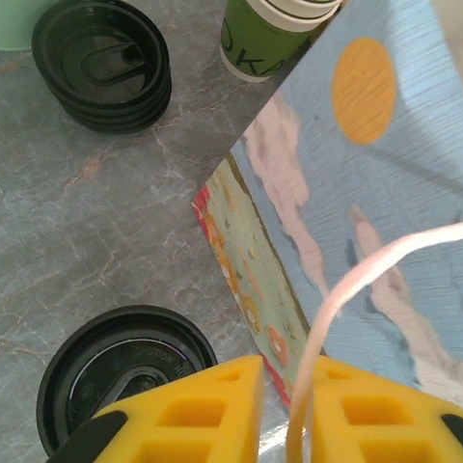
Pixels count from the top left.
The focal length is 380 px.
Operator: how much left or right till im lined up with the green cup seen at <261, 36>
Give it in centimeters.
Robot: 1.8 centimeters to the left
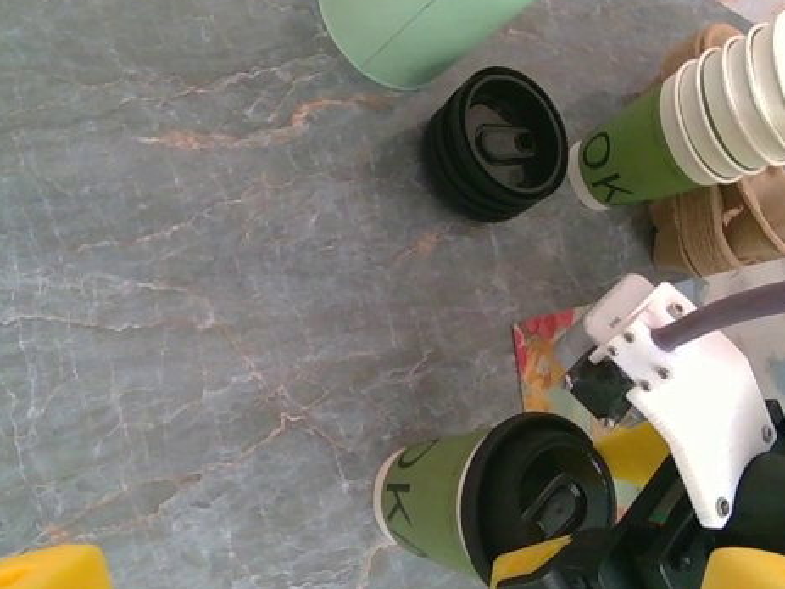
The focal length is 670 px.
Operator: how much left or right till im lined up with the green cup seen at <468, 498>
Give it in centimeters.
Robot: 2.9 centimeters to the right
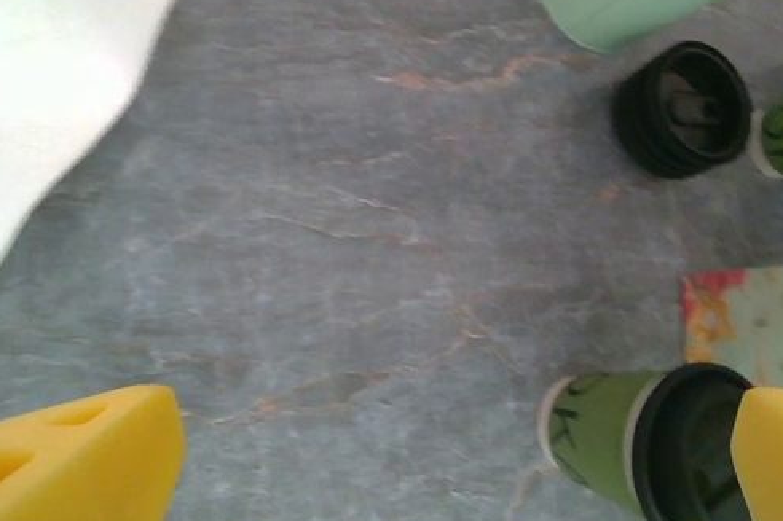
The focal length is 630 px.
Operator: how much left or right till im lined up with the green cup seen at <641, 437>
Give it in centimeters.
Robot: 8.8 centimeters to the right
